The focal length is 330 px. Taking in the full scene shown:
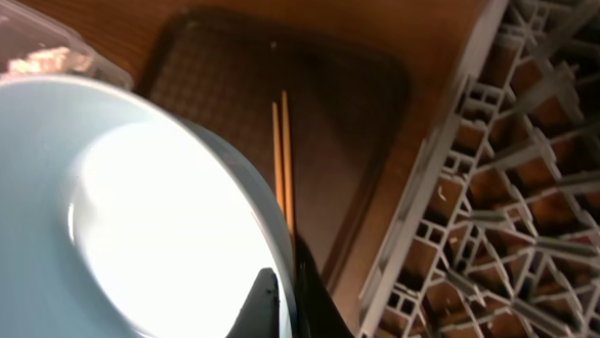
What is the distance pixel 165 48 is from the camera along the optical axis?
403 millimetres

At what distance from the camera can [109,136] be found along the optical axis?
0.117m

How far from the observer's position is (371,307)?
0.220 metres

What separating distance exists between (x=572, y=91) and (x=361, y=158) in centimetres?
18.6

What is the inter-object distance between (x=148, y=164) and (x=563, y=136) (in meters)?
0.322

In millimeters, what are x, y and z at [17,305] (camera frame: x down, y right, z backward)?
(50, -103, -117)

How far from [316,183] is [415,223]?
5.20 inches

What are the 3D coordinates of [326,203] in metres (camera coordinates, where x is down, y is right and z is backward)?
(0.034, 0.026, -0.333)

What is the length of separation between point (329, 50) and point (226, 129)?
0.140m

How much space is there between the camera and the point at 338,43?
356mm

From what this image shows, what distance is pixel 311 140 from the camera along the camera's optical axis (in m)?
0.346

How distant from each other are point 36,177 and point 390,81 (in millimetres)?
303

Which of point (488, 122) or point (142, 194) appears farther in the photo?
point (488, 122)

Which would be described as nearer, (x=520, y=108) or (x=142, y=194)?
(x=142, y=194)

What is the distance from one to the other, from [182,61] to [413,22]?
263mm

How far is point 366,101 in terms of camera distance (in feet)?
1.113

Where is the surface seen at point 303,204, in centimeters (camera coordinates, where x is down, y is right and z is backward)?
(3.6, 0.3, -33.8)

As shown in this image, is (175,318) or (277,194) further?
(277,194)

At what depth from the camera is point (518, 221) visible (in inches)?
11.15

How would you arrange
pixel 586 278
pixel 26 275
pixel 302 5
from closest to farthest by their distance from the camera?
pixel 26 275 < pixel 586 278 < pixel 302 5

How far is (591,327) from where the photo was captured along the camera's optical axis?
0.263 m

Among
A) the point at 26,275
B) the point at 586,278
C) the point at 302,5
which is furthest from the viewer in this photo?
the point at 302,5

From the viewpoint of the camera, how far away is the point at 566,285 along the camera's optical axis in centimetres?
26.2
